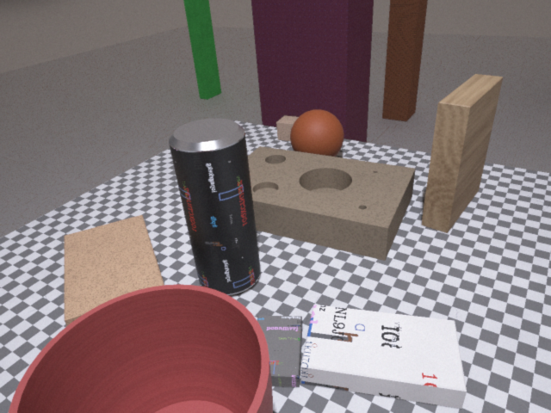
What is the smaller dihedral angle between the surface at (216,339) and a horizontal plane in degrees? 86
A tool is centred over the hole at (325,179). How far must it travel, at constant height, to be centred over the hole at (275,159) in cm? 7.5
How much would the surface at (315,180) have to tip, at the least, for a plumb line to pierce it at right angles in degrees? 90
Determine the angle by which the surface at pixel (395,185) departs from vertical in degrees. 90
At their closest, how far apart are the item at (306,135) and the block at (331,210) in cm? 1.7
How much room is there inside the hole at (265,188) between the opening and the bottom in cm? 0.7
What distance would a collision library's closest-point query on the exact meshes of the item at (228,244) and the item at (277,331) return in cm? 3.6
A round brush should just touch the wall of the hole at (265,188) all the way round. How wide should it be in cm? 2.6
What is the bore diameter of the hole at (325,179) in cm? 5.3
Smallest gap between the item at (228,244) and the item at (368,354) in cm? 6.0
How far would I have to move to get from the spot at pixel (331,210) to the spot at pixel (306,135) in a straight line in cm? 14.8
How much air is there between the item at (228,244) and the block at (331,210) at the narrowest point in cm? 4.3
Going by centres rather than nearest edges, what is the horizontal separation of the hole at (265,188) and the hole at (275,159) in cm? 6.6
